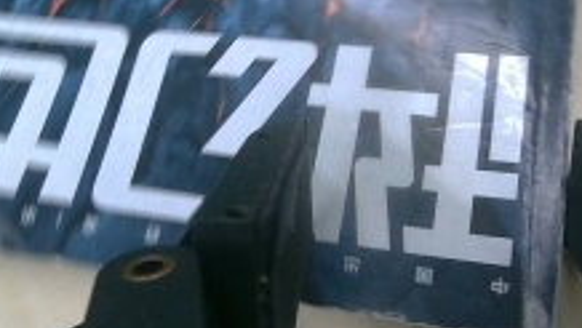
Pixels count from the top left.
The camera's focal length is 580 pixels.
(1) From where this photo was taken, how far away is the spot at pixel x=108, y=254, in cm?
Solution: 10.7 cm
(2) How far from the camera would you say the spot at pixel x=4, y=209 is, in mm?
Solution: 120 mm
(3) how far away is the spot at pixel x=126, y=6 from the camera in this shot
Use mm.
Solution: 122 mm
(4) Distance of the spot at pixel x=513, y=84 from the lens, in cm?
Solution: 9.0 cm
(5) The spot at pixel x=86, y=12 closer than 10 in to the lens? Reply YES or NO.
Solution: YES
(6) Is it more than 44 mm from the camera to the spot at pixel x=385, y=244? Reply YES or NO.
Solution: YES
